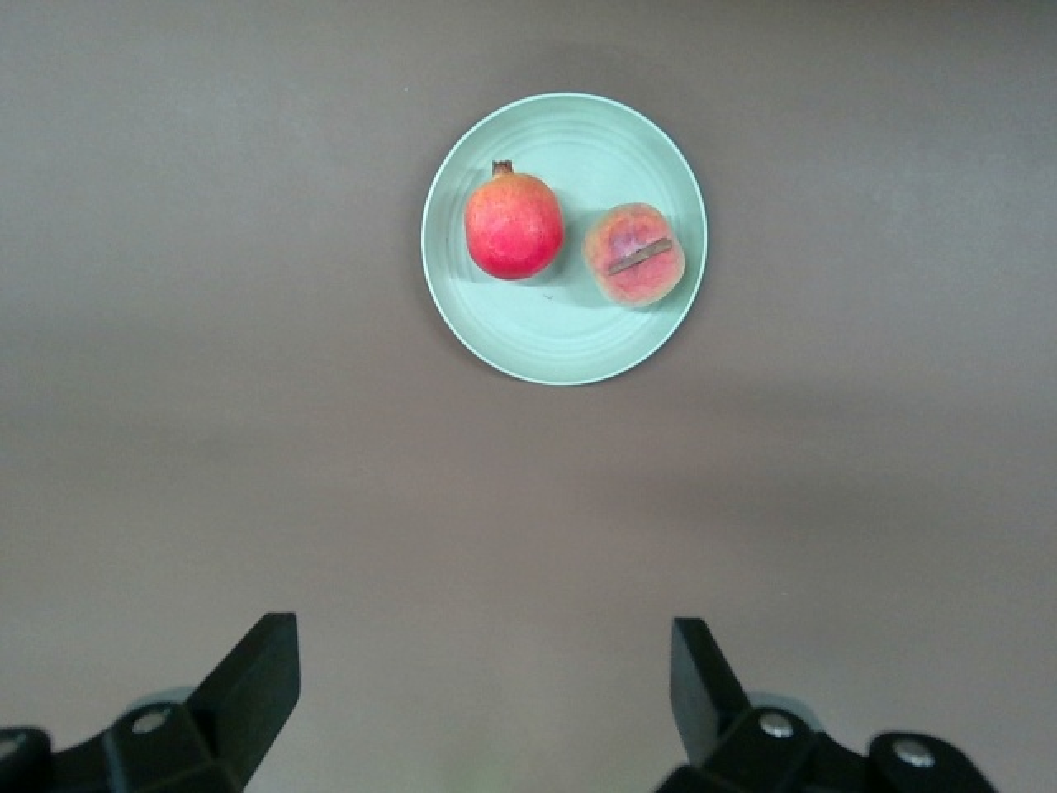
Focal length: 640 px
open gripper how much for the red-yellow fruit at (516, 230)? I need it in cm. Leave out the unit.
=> 7.4
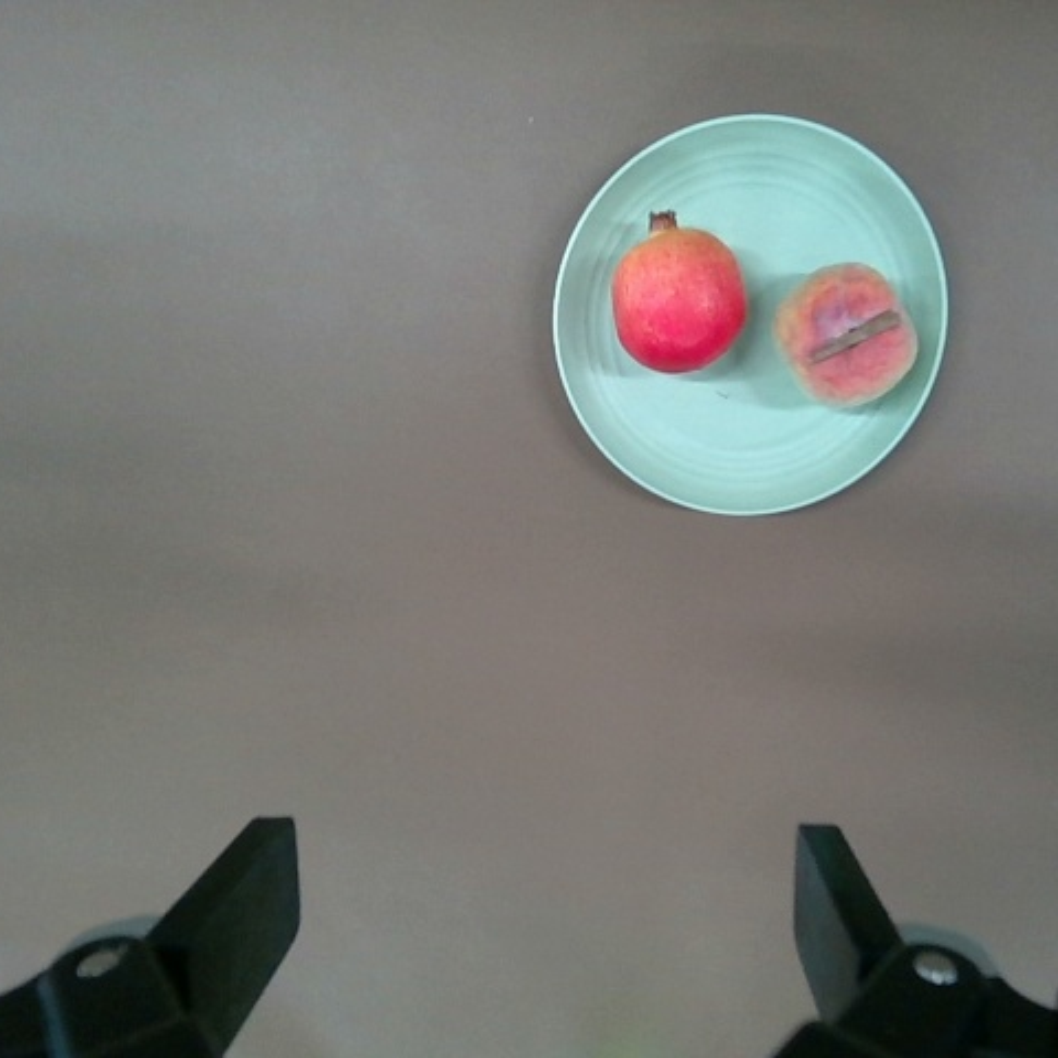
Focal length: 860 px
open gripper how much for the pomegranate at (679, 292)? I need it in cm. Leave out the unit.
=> 7.5
